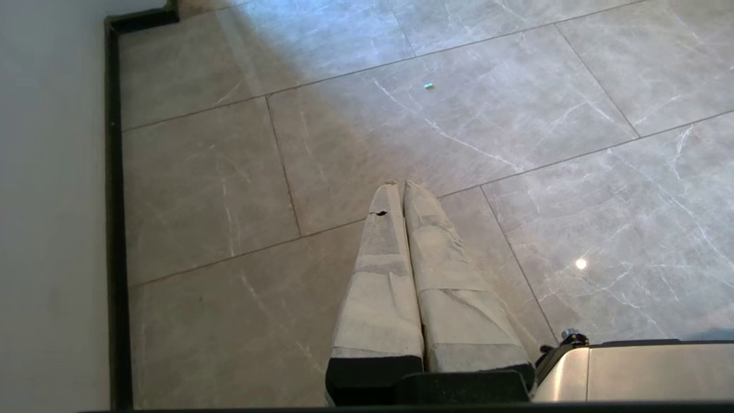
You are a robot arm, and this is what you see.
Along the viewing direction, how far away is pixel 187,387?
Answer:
~0.668 m.
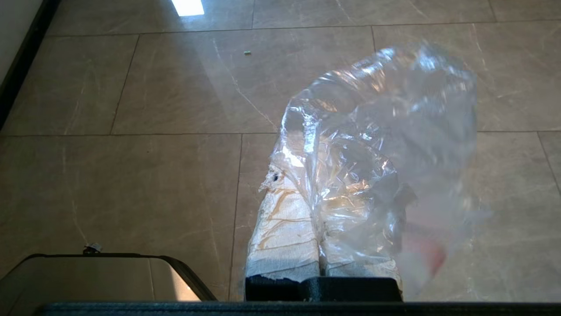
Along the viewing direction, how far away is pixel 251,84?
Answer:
~0.869 m.
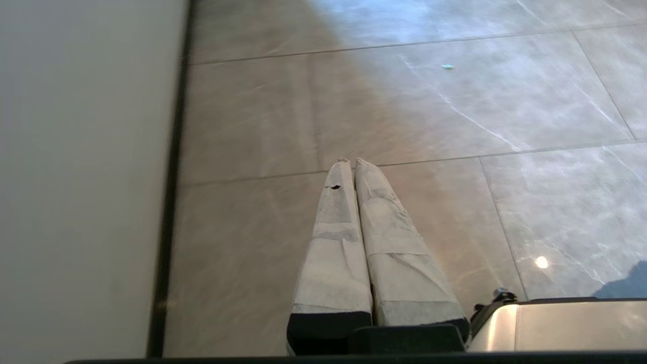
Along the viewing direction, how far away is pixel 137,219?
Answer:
~0.646 m.
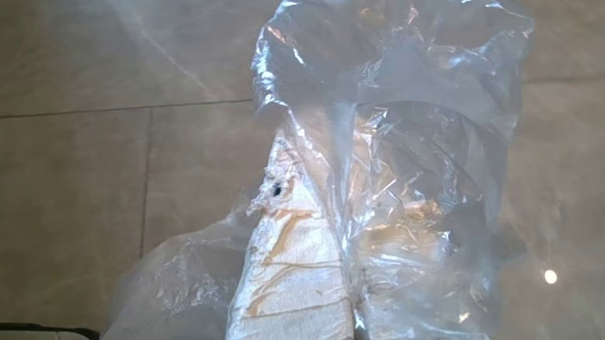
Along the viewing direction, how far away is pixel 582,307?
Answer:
~0.679 m.
